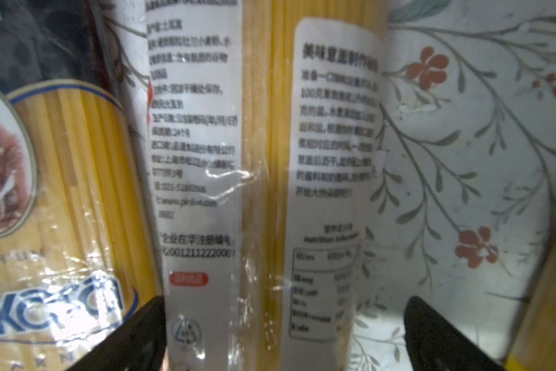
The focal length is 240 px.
Report the distance the white label at pixel (193,0) lies ahead of the fingertips along the gripper's heading. I need it in cm. Just the number.
2.4
The white label at pixel (193,0): lateral and vertical shift needed to align the TCP? I need it in cm.
left: 2.7 / up: 9.9
